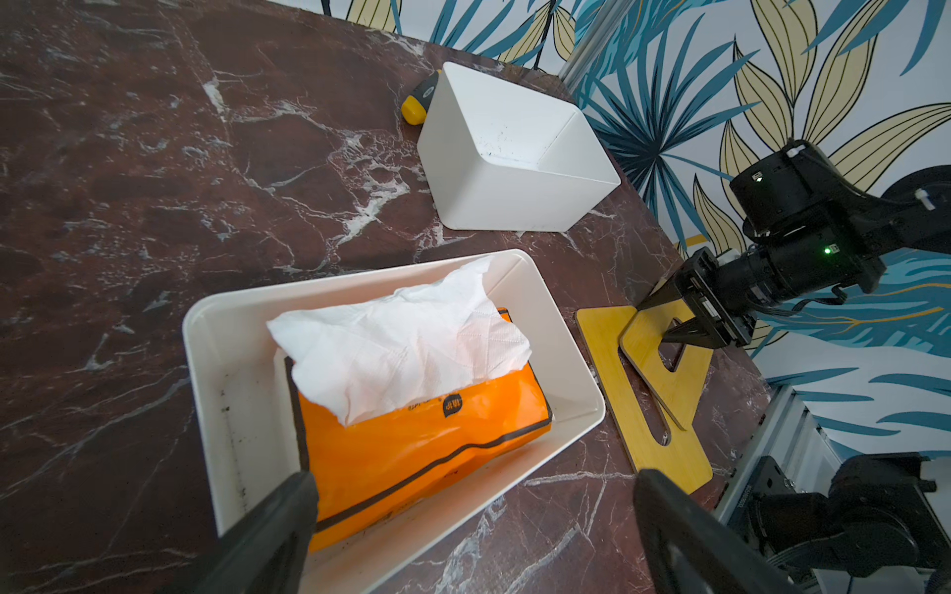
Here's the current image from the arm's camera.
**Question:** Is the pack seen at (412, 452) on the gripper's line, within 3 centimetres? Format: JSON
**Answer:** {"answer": false}

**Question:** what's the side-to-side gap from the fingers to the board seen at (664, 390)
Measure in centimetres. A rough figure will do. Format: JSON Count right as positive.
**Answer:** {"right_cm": 24}

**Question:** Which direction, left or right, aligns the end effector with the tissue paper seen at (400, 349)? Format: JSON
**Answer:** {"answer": "left"}

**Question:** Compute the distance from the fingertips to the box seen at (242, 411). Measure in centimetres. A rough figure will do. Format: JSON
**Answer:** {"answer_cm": 19}

